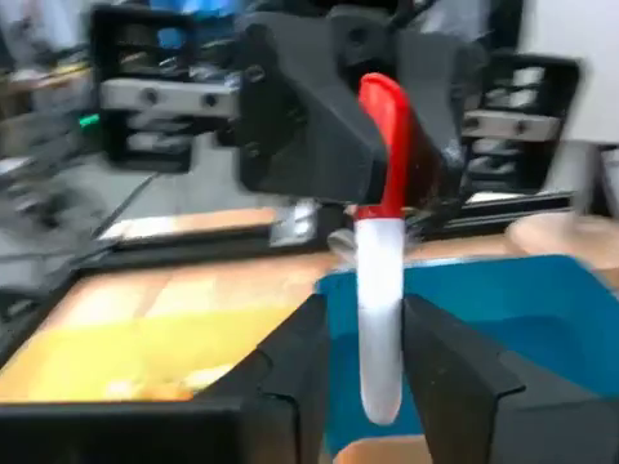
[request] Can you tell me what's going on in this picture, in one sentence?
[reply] A red and white marker-like object is held up close to the camera between black robot grippers, with a yellow tray and a blue tray on a wooden table behind it.
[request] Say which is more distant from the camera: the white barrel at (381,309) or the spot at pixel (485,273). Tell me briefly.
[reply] It's the spot at pixel (485,273).
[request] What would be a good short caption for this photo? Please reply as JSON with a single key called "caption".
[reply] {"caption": "Robot grippers with a red and white marker-like object above colorful trays"}
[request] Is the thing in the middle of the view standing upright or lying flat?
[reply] Roughly upright
